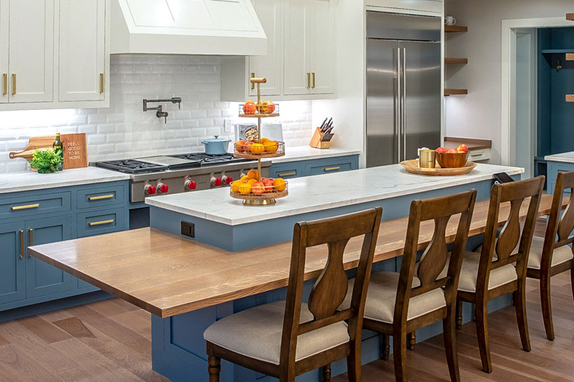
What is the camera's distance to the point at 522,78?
901 centimetres

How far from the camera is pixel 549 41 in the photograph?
10049mm

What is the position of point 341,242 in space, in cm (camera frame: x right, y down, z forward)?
(22, 21, 304)

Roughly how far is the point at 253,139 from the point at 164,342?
1207 mm

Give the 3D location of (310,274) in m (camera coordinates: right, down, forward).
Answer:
(0.10, 0.36, 3.16)

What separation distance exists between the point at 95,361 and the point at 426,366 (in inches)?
76.2

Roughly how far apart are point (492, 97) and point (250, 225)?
5909mm

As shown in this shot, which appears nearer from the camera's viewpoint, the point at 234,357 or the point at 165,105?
the point at 234,357

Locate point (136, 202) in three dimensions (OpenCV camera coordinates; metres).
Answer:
(-1.13, 0.08, 5.66)

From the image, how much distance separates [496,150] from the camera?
348 inches

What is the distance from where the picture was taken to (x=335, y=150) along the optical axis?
23.8ft

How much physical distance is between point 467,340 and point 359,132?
3098 mm

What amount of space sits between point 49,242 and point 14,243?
0.30 metres

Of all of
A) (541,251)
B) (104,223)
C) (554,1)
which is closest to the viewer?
(541,251)

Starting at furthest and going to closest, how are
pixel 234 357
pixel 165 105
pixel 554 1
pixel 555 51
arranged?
pixel 555 51, pixel 554 1, pixel 165 105, pixel 234 357

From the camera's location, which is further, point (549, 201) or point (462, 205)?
point (549, 201)

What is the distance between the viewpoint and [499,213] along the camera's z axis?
446 centimetres

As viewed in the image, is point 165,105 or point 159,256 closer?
point 159,256

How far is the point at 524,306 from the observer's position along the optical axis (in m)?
4.34

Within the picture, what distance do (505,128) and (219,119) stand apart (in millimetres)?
3679

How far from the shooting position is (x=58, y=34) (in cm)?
546

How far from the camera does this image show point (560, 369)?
4.12 meters

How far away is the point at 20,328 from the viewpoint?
16.7 ft
